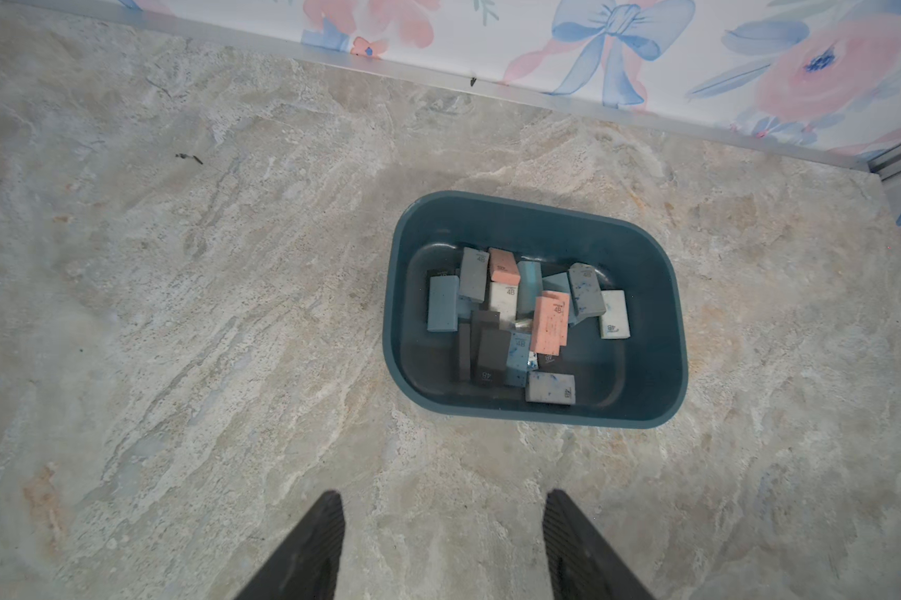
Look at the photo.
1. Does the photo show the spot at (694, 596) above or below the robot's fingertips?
below
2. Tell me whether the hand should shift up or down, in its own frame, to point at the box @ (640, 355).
down
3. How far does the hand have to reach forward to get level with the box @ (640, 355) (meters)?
0.207 m
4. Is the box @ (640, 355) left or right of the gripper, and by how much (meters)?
0.179 m right
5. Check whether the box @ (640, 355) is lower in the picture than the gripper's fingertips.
no
